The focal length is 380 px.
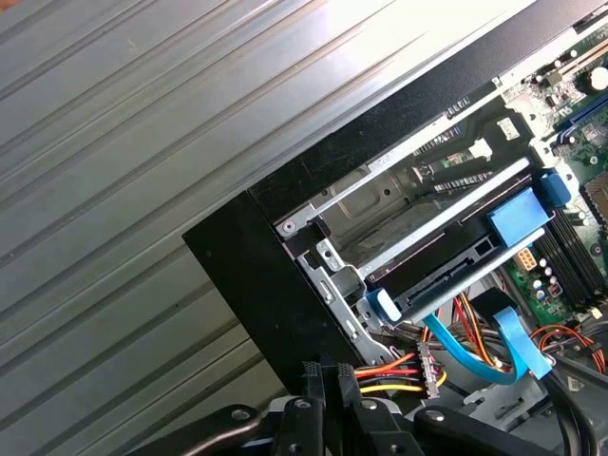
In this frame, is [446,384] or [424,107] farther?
[446,384]

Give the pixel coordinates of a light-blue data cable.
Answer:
(460, 353)

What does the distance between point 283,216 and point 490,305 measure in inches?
3.72

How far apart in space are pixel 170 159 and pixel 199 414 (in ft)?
0.761

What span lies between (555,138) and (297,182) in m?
0.288

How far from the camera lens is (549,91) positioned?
0.333 meters

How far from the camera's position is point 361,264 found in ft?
0.625

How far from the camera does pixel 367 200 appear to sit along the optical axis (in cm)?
33.9

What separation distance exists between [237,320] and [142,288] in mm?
88

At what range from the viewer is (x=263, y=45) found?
0.336m

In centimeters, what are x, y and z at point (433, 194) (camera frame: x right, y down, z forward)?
(10.6, -3.2, 30.6)

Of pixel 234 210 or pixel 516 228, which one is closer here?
pixel 234 210

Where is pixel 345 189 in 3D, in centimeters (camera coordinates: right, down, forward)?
(1.9, -2.0, 17.2)

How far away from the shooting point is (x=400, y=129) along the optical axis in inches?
6.58

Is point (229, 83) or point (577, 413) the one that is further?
point (229, 83)

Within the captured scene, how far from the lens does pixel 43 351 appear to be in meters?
0.329

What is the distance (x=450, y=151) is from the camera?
0.860 feet

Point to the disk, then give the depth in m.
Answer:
[446,275], 0.192 m

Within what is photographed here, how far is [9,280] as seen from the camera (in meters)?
0.326
